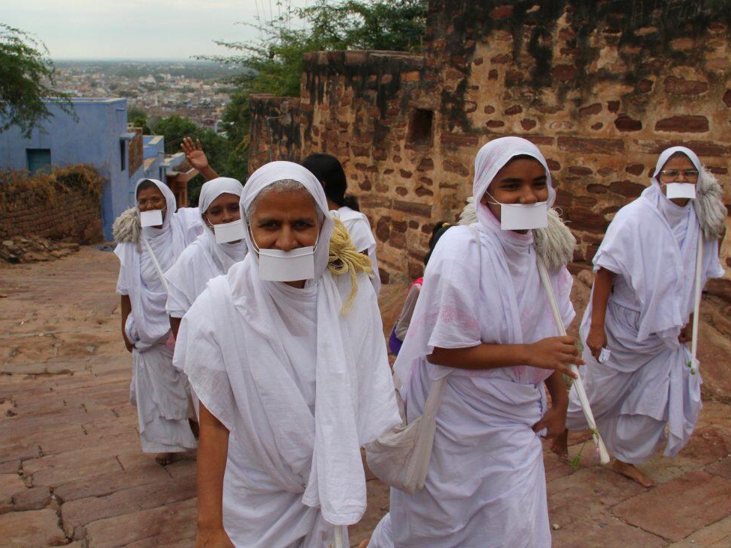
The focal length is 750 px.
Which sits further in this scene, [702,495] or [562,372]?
[702,495]

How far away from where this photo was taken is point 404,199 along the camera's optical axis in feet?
25.3

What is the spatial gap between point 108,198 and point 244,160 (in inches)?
174

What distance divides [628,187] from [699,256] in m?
1.65

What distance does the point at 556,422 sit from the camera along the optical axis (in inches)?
114

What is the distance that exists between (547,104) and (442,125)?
1.19m

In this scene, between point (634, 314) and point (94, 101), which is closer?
point (634, 314)

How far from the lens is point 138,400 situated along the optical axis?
15.3ft

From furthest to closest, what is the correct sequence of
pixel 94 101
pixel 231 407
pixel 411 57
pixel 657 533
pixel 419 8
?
pixel 94 101
pixel 419 8
pixel 411 57
pixel 657 533
pixel 231 407

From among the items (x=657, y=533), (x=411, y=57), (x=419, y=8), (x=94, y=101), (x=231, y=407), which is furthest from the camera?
(x=94, y=101)

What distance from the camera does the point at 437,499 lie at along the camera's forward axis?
2837 millimetres

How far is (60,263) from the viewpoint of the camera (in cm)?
1664

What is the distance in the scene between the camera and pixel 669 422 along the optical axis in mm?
3971

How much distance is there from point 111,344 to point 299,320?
22.6 feet

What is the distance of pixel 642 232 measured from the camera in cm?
405

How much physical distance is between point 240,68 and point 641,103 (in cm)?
1839

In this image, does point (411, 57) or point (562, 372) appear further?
point (411, 57)

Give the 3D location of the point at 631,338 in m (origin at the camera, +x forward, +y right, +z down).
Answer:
(4.10, 1.44, 0.35)

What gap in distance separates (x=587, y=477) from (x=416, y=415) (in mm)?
1572

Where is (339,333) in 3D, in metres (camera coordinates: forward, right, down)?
(2.23, -0.08, 0.18)

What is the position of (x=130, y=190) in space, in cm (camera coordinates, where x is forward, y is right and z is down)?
(2702, -843, -300)

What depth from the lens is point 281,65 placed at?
1797 centimetres

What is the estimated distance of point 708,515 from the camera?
3.56 meters
